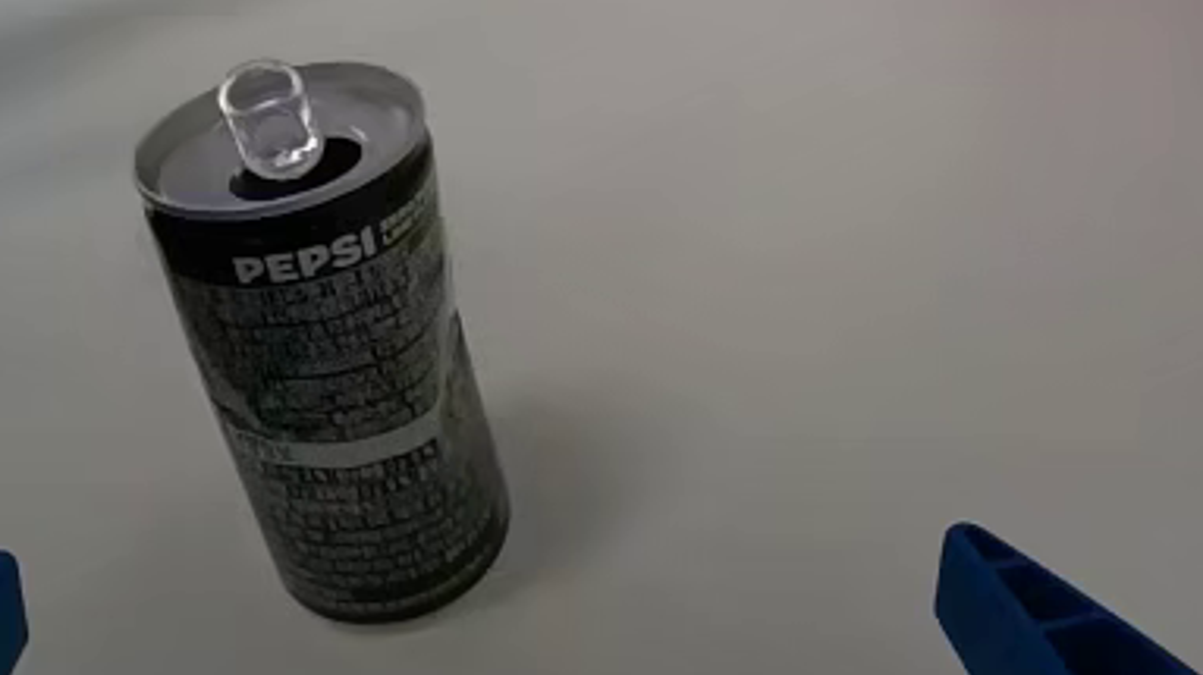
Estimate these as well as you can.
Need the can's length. ~0.113 m.
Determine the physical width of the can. ~0.047 m.
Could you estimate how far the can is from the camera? ~0.208 m.
